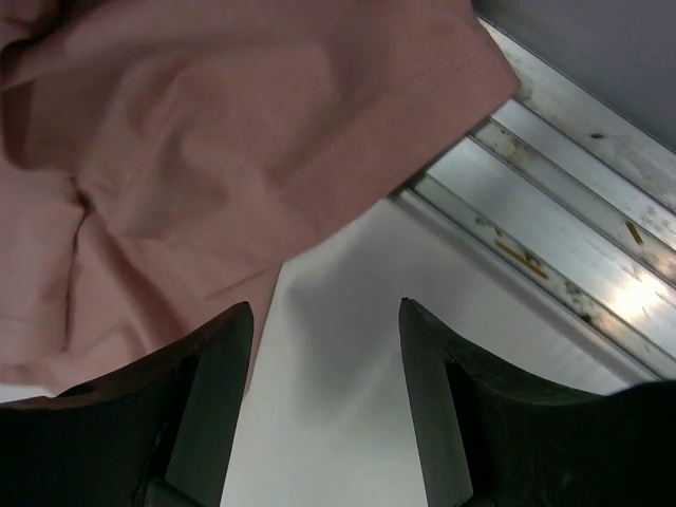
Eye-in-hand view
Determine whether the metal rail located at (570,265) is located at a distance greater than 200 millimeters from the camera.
no
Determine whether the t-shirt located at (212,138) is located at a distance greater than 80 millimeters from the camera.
yes
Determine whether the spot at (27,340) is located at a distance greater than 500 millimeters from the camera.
no
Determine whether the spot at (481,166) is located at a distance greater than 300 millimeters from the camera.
no
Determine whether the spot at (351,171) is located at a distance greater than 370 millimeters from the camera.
no
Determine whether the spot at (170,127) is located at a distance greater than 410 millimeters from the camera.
no
